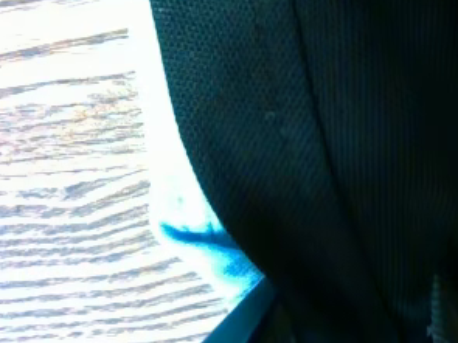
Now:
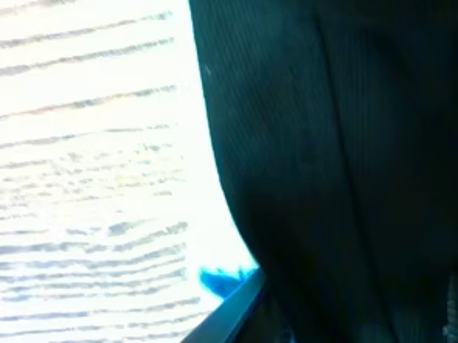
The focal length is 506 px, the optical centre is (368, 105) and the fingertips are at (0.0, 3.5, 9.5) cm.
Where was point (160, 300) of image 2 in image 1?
[124, 267]
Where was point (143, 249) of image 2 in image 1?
[104, 212]
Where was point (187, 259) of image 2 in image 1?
[150, 223]
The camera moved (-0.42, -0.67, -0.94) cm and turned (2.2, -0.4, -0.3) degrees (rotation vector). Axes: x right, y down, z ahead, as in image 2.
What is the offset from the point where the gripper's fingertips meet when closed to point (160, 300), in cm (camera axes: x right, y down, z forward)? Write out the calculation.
Match in image 1: (124, 267)
Lens distortion: small
Without the rotation = (124, 267) rotated by (-2.2, 0.4, 0.3) degrees = (124, 287)
Shift in x = 124 - 160 = -36 px
Pixels from centre = 124 - 368 = -244 px
Depth = (focal length * move right - pixels from centre * move ahead) / shift = (506 * (-0.42) - (-244) * (-0.94)) / (-36) = (-212.52 - 229.36) / (-36) = -441.88 / (-36) = 12.3 cm
Right of the camera = (x - centre x) * depth / focal length = (160 - 368) * 12.3 / 506 = -5.1 cm
Down from the camera = (y - centre y) * depth / focal length = (300 - 105) * 12.3 / 506 = 4.7 cm
From the fingertips = (right, down, depth) - fingertips = (-5.1, 4.7, 12.3) - (0.0, 3.5, 9.5) = (-5.1, 1.2, 2.8) cm
Would closing now pinch that exact spot? no
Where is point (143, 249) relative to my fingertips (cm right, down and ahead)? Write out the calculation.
Match in image 1: (104, 212)
Lens distortion: small
Without the rotation = (104, 212) rotated by (-2.2, 0.4, 0.3) degrees = (106, 231)
Shift in x = 106 - 143 = -37 px
Pixels from centre = 106 - 368 = -262 px
Depth = (focal length * move right - pixels from centre * move ahead) / shift = (506 * (-0.42) - (-262) * (-0.94)) / (-37) = (-212.52 - 246.28) / (-37) = -458.8 / (-37) = 12.4 cm
Right of the camera = (x - centre x) * depth / focal length = (143 - 368) * 12.4 / 506 = -5.5 cm
Down from the camera = (y - centre y) * depth / focal length = (249 - 105) * 12.4 / 506 = 3.5 cm
From the fingertips = (right, down, depth) - fingertips = (-5.5, 3.5, 12.4) - (0.0, 3.5, 9.5) = (-5.5, 0.0, 2.9) cm
Would closing now pinch that exact spot? no
